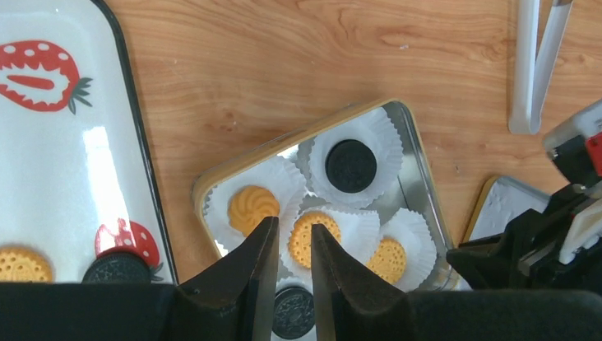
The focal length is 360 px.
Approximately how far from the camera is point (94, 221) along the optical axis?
9.97 inches

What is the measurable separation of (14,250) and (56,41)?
0.143 metres

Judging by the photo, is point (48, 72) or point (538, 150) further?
point (538, 150)

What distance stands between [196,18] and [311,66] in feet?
0.326

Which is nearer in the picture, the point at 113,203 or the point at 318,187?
the point at 113,203

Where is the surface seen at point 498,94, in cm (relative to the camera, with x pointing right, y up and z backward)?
(21.5, 8.3, -39.1)

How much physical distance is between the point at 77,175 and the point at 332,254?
0.223 metres

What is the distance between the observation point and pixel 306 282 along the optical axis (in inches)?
12.44

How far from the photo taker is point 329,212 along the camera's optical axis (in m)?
0.321

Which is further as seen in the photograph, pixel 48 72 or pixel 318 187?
pixel 318 187

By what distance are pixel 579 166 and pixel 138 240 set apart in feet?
0.919

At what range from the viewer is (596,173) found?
16.9cm

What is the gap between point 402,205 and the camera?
0.349 m

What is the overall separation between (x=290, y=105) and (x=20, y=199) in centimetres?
20.9

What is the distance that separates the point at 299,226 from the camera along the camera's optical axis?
30.6 centimetres

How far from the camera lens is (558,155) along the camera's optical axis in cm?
17.9

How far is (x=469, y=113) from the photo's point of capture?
37.8 cm

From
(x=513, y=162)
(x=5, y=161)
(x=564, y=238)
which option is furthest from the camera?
(x=513, y=162)

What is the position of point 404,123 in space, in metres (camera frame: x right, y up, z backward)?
(0.094, 0.042, -0.326)

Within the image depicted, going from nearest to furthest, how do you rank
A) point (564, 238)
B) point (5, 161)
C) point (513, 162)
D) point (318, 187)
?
point (564, 238) < point (5, 161) < point (318, 187) < point (513, 162)

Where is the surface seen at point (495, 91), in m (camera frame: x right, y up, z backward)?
(0.211, 0.085, -0.389)

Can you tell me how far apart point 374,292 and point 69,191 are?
0.248m

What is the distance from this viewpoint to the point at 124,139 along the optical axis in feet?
0.839
